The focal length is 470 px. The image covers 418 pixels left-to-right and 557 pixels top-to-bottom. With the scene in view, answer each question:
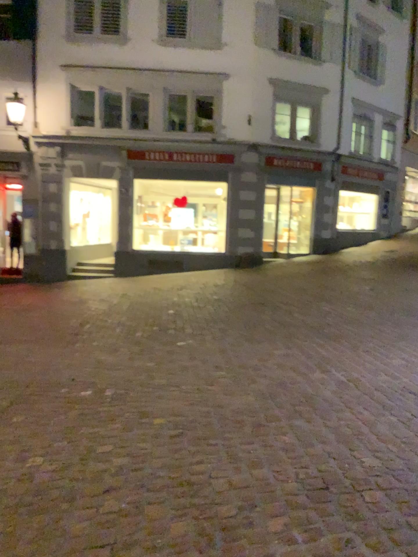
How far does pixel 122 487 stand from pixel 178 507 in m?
0.35

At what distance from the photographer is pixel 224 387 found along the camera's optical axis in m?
3.59

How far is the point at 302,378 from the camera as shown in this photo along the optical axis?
143 inches

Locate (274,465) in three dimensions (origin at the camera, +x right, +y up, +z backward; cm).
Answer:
(33, -98, -235)

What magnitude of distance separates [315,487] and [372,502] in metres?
0.25

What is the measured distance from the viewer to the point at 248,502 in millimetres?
2059

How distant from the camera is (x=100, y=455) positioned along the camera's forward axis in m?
2.64

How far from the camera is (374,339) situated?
14.8 feet

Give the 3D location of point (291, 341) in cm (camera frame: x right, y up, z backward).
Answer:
(85, -70, -471)

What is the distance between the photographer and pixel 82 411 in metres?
3.33

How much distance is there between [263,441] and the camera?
8.62 ft

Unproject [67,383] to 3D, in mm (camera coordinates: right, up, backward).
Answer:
(-1205, -948, -3992)

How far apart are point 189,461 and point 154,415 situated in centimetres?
72

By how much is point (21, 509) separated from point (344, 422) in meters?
1.81

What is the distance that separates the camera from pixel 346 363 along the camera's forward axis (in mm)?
3902

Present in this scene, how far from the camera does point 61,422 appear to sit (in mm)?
3164
